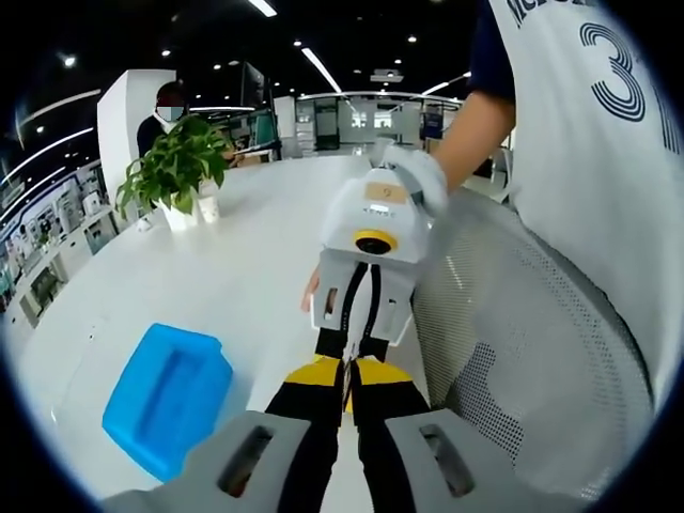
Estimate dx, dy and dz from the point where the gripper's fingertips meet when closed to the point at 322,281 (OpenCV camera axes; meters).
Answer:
(-0.023, -0.040, 0.065)

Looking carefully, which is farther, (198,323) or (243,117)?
(243,117)

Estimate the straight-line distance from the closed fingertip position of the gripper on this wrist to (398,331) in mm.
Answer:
60

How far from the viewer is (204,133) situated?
0.473 metres

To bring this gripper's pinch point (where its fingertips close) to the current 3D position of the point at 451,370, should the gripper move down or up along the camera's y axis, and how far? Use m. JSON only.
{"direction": "down", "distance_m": 0.063}

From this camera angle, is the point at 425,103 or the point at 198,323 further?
the point at 425,103

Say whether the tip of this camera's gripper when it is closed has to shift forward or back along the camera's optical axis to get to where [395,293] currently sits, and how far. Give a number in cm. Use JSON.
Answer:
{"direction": "forward", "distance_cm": 5.8}

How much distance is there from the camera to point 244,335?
0.260m

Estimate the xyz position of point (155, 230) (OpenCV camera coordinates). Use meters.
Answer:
(-0.698, -0.103, 0.604)

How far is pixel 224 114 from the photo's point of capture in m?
4.269

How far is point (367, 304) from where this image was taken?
0.304 m

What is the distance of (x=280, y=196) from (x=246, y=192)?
20.6cm

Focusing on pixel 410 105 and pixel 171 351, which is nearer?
pixel 171 351

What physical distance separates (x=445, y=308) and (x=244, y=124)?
6.189 m

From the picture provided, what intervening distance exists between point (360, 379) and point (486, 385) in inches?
6.41

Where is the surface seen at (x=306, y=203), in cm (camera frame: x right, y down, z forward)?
(-12.0, -16.6, 66.1)

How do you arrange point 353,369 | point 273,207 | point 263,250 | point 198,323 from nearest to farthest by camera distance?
point 353,369, point 198,323, point 263,250, point 273,207

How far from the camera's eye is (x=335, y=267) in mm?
182

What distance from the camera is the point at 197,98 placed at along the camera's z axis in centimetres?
334.7

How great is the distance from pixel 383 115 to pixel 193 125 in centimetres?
575.5

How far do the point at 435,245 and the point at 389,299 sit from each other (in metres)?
0.183

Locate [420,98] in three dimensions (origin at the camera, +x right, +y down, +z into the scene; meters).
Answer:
(1.939, -4.161, 4.576)

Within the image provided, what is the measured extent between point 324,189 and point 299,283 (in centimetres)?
52.7

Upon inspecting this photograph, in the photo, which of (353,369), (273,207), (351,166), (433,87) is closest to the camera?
(353,369)

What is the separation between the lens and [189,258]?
426 millimetres

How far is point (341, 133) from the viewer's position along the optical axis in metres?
5.249

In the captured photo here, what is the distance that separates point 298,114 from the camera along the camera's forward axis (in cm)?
498.3
